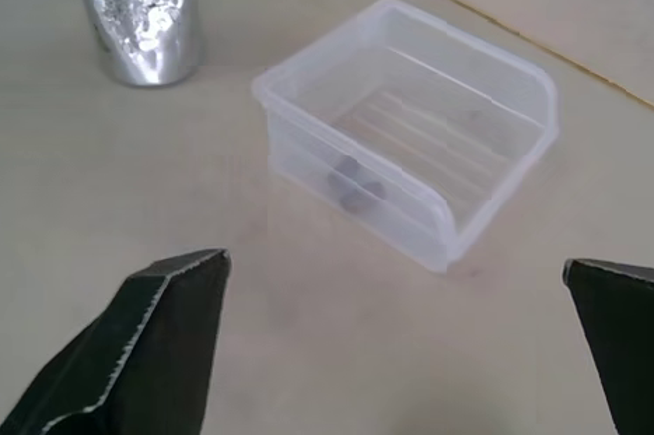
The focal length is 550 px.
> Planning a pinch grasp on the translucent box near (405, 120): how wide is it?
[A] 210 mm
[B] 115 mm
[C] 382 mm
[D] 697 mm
B
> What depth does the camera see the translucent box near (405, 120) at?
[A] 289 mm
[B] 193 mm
A
